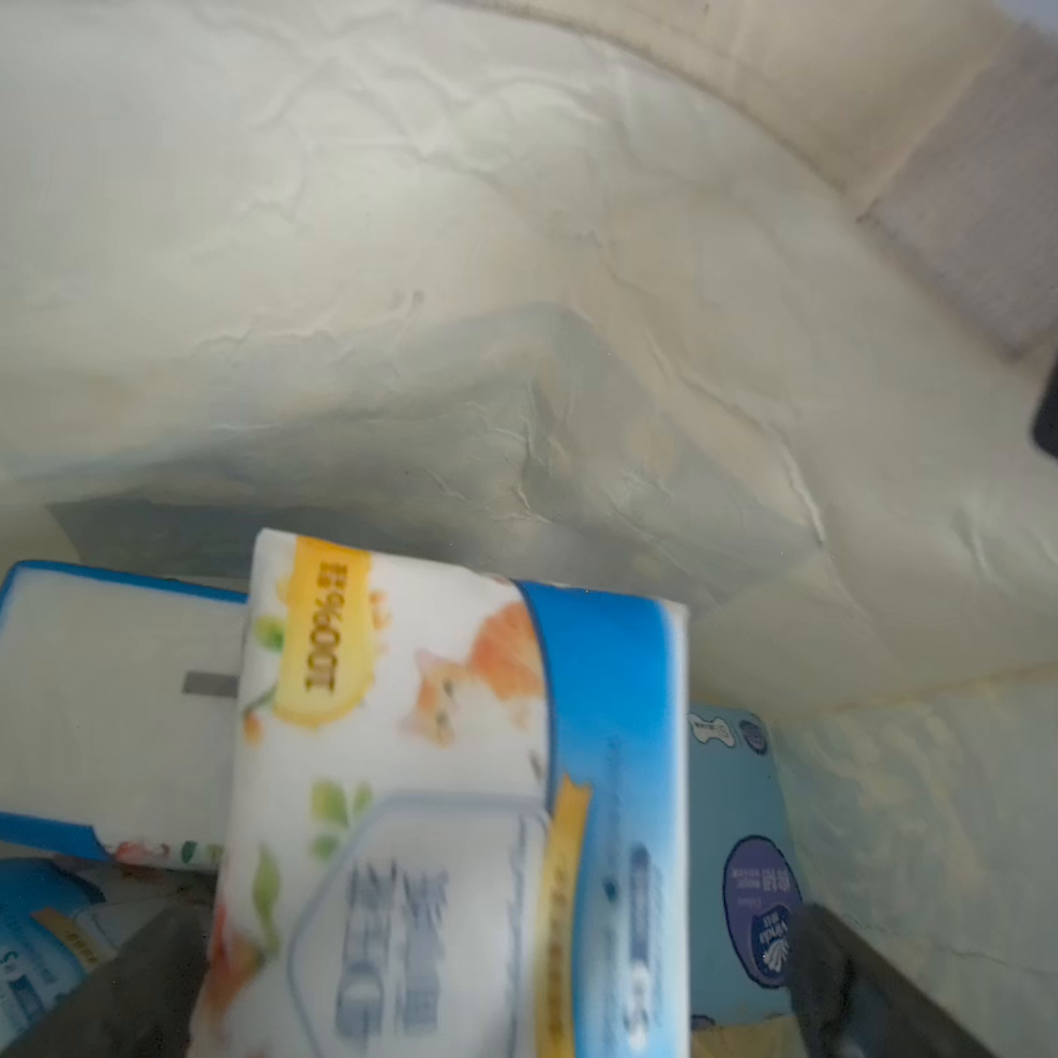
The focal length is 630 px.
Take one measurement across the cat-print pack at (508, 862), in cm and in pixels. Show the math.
Physical size ~ 8.2 cm
Edge pixels: (229, 826), (683, 886)
Apparent size = sqrt((683 - 229)**2 + (886 - 826)**2) = 458 px
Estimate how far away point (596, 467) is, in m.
0.187
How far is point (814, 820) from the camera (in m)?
0.235
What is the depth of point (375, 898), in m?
0.100
